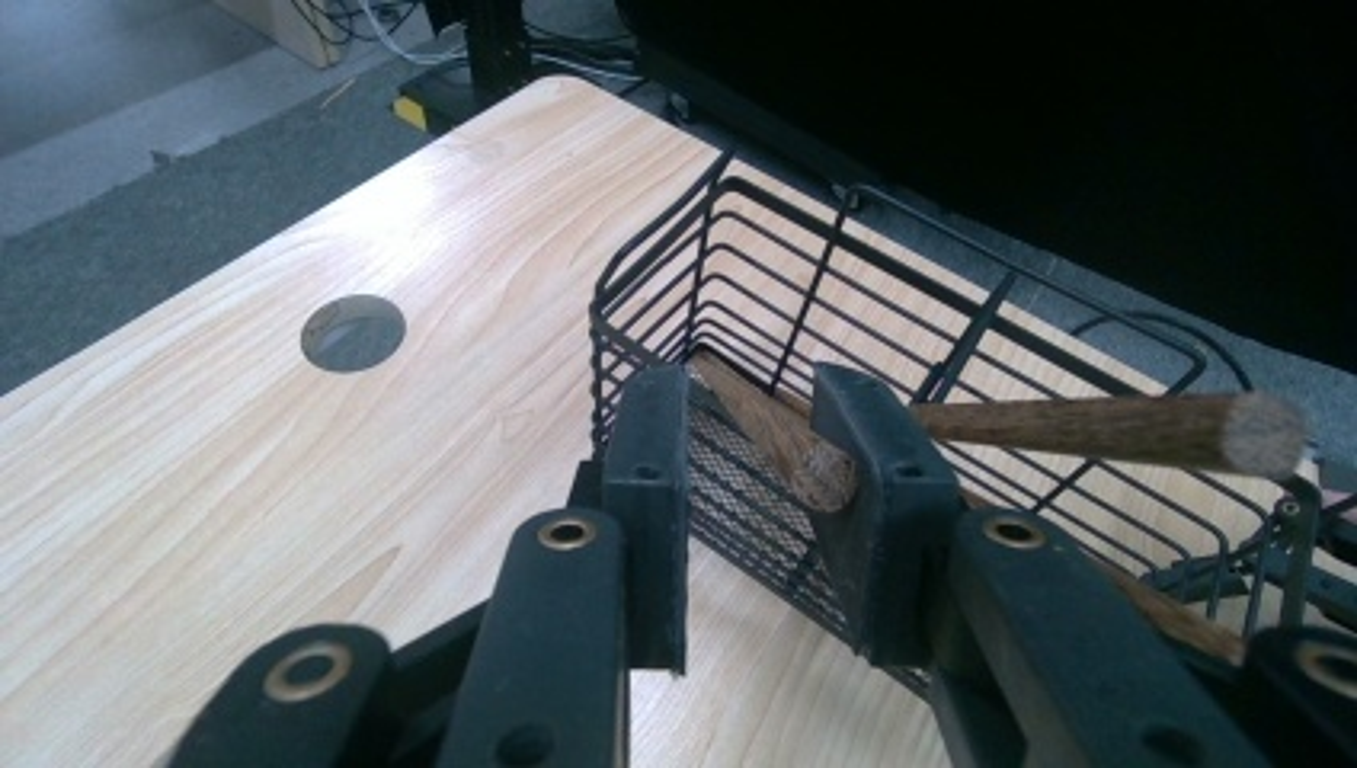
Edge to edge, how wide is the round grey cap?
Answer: It's about 2 inches across.
